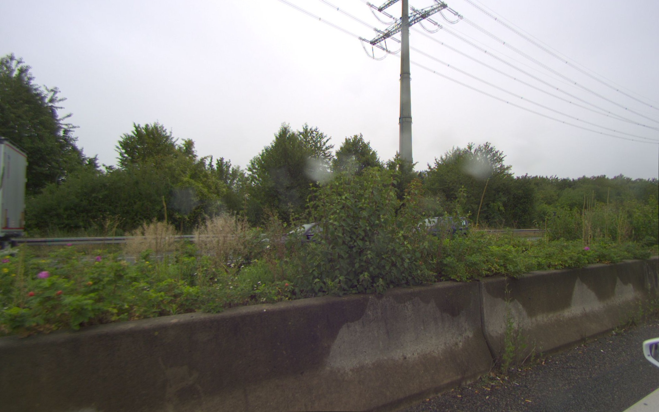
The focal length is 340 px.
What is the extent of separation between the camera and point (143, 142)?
89.8 ft

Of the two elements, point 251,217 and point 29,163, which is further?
point 251,217

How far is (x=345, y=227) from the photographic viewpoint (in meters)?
3.05

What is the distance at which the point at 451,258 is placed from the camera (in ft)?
11.8

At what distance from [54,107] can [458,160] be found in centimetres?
3746

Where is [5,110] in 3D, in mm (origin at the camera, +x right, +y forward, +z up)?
(-19517, 20188, 5634)

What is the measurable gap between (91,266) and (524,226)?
141 ft

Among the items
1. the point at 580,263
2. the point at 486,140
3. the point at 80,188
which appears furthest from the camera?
the point at 486,140

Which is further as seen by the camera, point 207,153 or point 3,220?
point 207,153

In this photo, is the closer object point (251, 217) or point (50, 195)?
point (50, 195)

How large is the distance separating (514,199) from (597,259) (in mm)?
39594

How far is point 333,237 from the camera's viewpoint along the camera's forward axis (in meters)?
2.87

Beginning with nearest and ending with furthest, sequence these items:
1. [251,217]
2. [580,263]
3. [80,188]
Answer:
[580,263] < [80,188] < [251,217]

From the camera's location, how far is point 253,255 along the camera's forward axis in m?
4.06

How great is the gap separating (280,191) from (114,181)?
10.6 metres

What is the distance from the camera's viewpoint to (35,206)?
10869mm

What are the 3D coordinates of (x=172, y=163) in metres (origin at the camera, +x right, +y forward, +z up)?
(-10.54, 22.36, 2.86)

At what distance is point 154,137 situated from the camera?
90.4 feet

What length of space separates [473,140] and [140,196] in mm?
32360

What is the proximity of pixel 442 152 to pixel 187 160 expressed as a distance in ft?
102

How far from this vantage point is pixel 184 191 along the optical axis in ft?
70.3

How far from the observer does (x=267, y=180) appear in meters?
24.9

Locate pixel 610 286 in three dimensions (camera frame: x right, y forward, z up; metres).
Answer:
(3.92, 4.76, -1.05)
